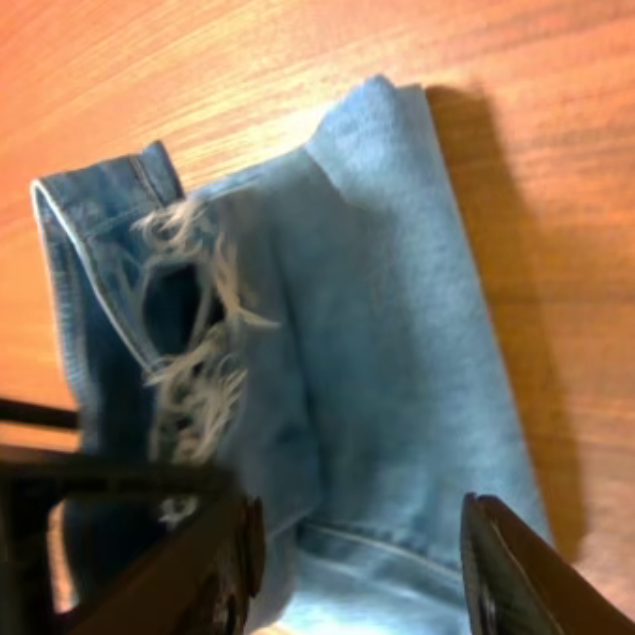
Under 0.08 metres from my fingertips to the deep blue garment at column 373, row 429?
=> no
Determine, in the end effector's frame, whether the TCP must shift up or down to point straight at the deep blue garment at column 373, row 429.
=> down
